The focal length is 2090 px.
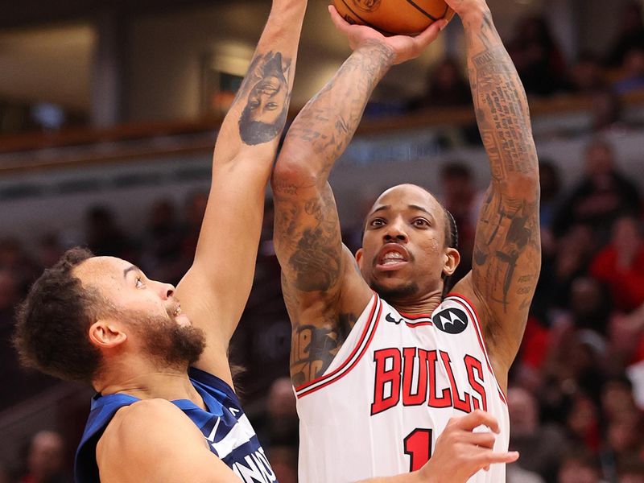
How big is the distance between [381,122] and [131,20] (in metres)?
8.15

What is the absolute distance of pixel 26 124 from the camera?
27.9 m

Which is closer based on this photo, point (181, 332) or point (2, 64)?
point (181, 332)

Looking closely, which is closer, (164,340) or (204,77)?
(164,340)

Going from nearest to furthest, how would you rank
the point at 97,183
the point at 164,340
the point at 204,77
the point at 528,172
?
the point at 164,340 → the point at 528,172 → the point at 97,183 → the point at 204,77

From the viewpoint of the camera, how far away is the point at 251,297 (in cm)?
1639

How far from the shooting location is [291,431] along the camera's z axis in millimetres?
13375

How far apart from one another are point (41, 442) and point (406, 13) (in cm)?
868

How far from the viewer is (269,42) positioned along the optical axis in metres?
6.69

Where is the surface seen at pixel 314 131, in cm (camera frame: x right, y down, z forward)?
(-2, -33, 625)

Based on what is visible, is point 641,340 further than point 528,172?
Yes

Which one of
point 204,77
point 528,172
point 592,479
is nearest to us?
point 528,172

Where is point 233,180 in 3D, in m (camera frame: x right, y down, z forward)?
(-0.27, -0.18, 6.25)

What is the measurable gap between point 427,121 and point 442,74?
0.97m

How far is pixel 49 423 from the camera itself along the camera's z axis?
54.4 ft

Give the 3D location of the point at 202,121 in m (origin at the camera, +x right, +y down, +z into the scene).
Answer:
(-1.23, -1.23, 21.41)

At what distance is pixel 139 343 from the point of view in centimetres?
543

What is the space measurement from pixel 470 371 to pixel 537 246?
62 centimetres

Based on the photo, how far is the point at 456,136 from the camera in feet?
60.1

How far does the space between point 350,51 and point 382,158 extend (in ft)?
18.3

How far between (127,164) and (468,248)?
24.5 ft

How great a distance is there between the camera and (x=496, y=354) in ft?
22.0

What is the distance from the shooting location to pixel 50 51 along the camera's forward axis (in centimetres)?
2778
